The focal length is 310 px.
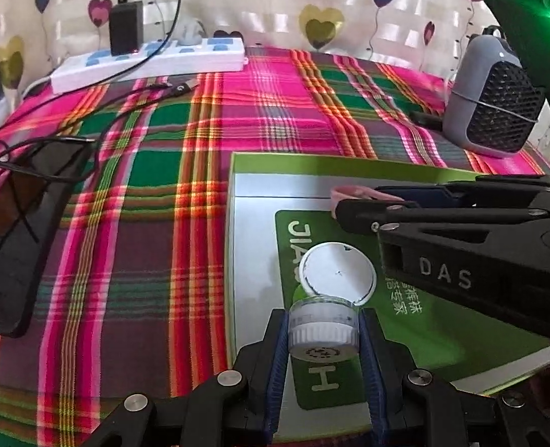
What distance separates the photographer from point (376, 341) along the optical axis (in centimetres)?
8.9

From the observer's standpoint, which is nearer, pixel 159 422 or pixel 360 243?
pixel 159 422

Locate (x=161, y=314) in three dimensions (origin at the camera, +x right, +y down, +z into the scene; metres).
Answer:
(-0.057, 0.044, 0.142)

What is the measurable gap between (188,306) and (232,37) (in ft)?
1.348

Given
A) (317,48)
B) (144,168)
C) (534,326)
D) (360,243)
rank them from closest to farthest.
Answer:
1. (534,326)
2. (360,243)
3. (144,168)
4. (317,48)

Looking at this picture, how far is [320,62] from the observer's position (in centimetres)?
40.6

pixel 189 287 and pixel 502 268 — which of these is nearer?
pixel 502 268

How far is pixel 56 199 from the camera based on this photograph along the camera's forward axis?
173 millimetres

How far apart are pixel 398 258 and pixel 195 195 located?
14.0 cm

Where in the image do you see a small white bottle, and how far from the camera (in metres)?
(322, 326), 0.103 metres

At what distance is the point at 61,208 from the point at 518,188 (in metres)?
0.267

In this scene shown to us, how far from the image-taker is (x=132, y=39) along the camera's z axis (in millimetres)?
303

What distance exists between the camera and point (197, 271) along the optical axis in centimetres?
16.0

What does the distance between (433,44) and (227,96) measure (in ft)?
1.286

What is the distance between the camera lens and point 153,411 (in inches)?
2.54

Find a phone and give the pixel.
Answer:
(17, 242)

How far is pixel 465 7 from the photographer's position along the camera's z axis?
0.370m

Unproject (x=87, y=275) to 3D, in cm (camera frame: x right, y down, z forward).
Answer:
(-10.7, 2.7, 15.1)

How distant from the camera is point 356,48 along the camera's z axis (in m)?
0.438
